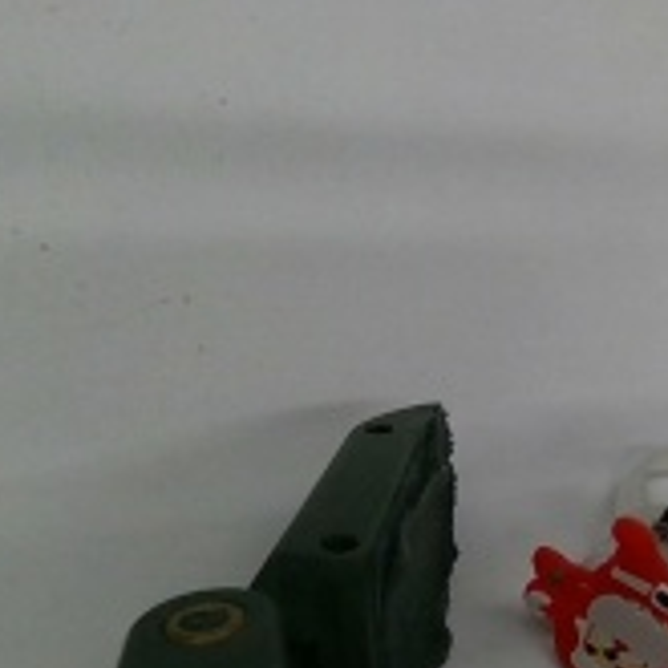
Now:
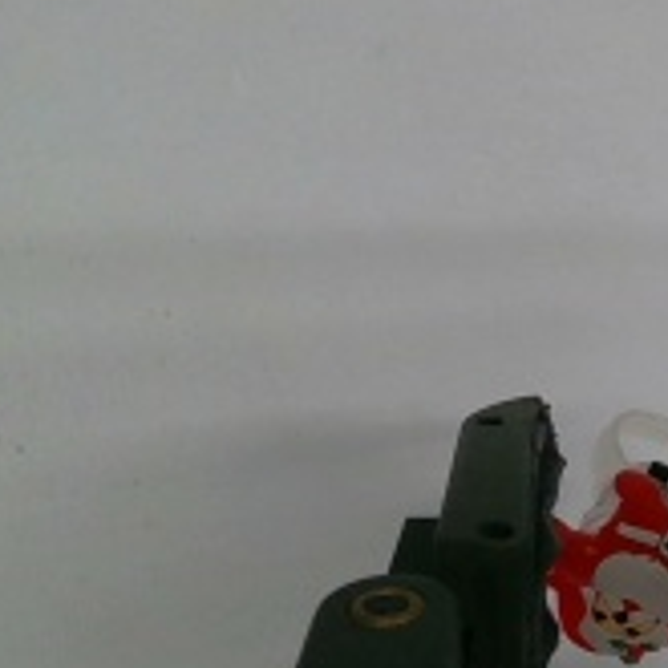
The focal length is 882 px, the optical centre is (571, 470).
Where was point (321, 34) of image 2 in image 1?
out of view
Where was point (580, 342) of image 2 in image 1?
out of view
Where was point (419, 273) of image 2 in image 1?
[517, 91]
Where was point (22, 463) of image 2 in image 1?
[55, 269]
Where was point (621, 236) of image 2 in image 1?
out of view
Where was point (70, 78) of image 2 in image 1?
out of view
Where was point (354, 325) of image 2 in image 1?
[444, 143]
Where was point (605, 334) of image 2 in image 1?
out of view
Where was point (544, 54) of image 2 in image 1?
out of view
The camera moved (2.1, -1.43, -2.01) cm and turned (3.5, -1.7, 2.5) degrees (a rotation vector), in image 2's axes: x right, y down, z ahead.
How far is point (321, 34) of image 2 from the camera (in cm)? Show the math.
Match in image 1: out of view, so can't triangulate
Depth by eye: about 17.0 cm
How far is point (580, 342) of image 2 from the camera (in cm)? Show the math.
Match in image 1: out of view, so can't triangulate
Depth by eye: about 16.6 cm
